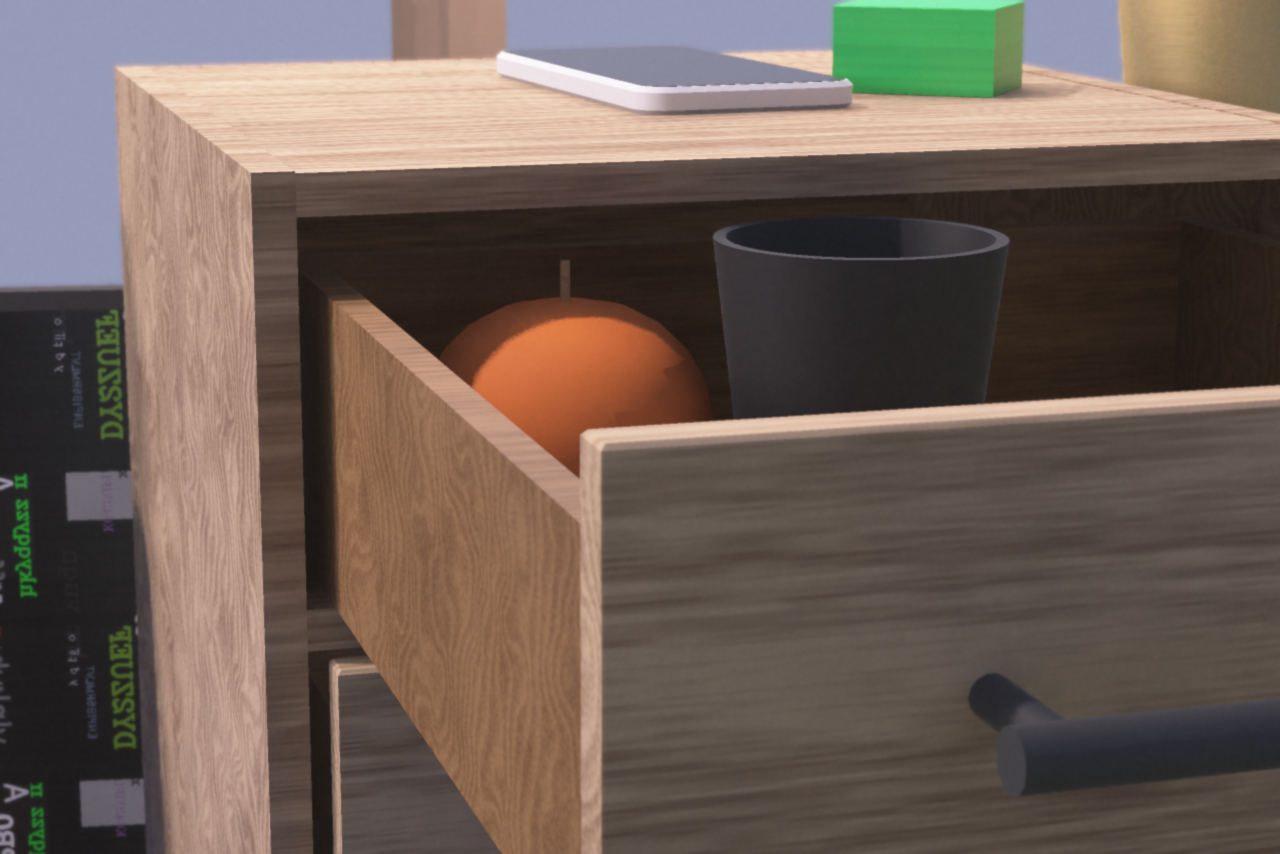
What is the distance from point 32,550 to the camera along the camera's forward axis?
1.13m

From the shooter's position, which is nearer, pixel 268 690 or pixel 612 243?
pixel 268 690

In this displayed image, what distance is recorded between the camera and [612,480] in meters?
0.41

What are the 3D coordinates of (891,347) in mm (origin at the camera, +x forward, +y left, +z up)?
(622, -58, 18)

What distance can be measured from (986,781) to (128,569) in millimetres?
746

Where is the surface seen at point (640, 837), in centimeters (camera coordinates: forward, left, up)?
(42.7, 0.0, -6.5)

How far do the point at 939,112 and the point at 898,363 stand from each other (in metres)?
0.17

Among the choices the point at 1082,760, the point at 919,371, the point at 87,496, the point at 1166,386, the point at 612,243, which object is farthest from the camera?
the point at 87,496

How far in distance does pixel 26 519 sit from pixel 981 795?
2.469ft

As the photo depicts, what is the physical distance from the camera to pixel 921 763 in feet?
1.44

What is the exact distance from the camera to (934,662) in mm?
436

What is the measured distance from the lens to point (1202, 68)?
0.94 metres

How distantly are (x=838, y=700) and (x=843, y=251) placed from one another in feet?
0.87

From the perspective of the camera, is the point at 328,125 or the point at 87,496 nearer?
the point at 328,125

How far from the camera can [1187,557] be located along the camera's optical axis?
17.54 inches

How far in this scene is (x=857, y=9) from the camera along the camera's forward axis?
82.2cm

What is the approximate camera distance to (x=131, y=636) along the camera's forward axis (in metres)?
1.14
